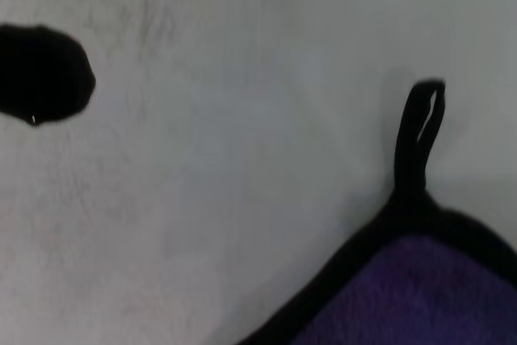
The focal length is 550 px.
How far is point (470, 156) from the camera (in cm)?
23.1
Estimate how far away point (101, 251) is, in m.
0.20
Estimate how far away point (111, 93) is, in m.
0.21
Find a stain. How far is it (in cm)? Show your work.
Location: (36, 85)
Edges: (16, 118), (54, 29)
Size in pixels = √((54 − 16)² + (118 − 29)²) = 97 px
True size ≈ 3.7 cm
Depth = focal length × true size / size in pixels = 550 × 3.7 / 97 = 21.0 cm
